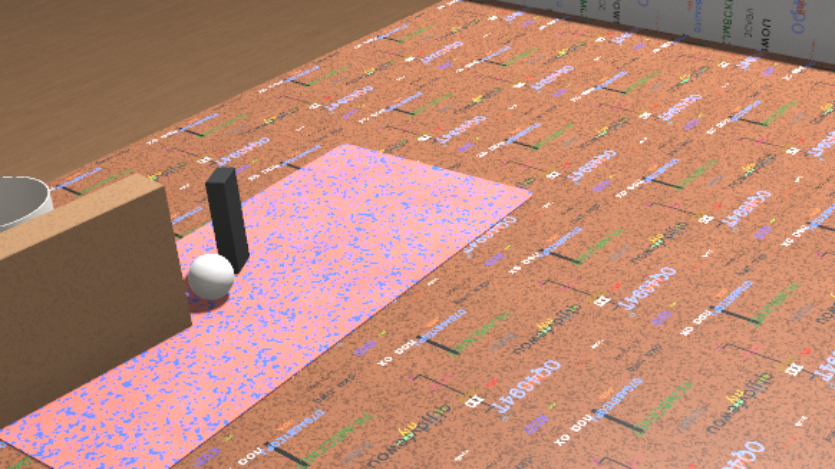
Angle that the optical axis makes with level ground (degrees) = 29
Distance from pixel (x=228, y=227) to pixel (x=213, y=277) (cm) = 5.7
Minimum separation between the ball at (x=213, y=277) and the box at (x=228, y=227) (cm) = 1.8
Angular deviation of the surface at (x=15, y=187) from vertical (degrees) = 1
